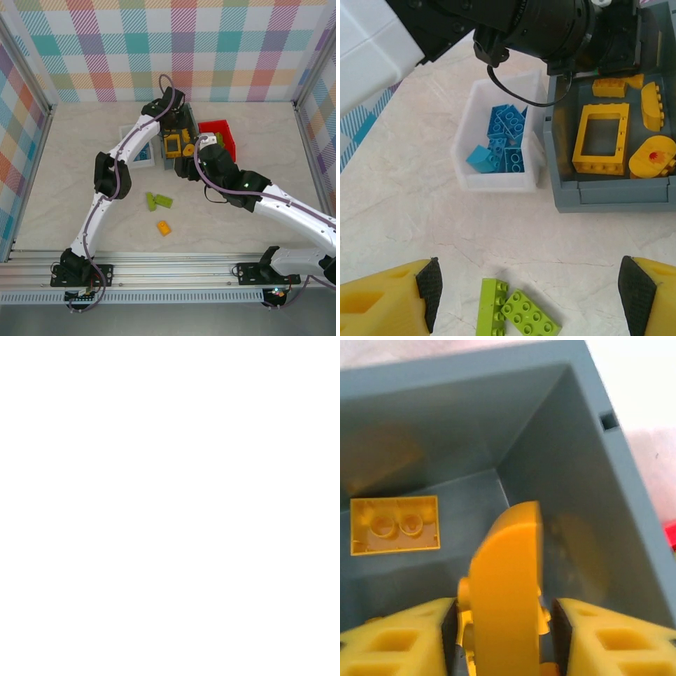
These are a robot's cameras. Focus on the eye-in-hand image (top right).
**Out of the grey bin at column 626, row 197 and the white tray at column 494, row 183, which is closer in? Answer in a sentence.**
When the grey bin at column 626, row 197 and the white tray at column 494, row 183 are compared by distance to the camera, the closer is the grey bin.

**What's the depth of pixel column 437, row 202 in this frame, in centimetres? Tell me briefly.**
From the lens, pixel column 437, row 202 is about 46.6cm away.

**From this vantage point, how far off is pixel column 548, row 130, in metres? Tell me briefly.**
The depth of pixel column 548, row 130 is 0.296m.

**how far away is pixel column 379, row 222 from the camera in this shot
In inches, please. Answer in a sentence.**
The camera sees pixel column 379, row 222 at a depth of 19.6in.

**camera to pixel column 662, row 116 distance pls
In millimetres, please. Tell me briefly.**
Pixel column 662, row 116 sits 342mm from the camera.

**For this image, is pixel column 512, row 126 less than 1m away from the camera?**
yes

